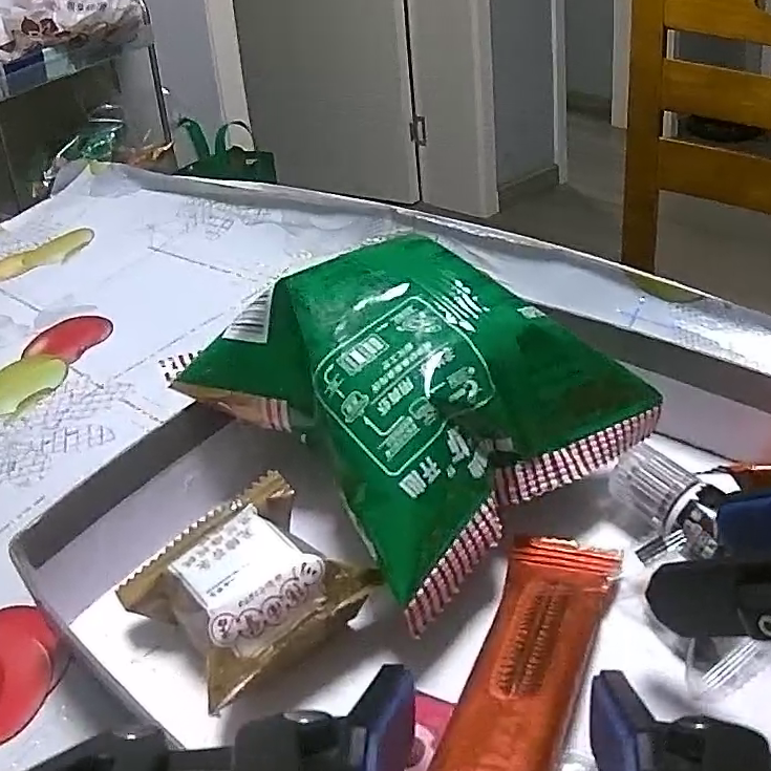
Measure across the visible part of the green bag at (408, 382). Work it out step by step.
True size ≈ 9.5 cm
Endpoints: (301, 271), (525, 503)
Apparent size = √((525 − 301)² + (503 − 271)²) = 322 px
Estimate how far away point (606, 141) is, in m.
2.99
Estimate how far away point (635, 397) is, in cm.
23.3
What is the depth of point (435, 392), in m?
0.20
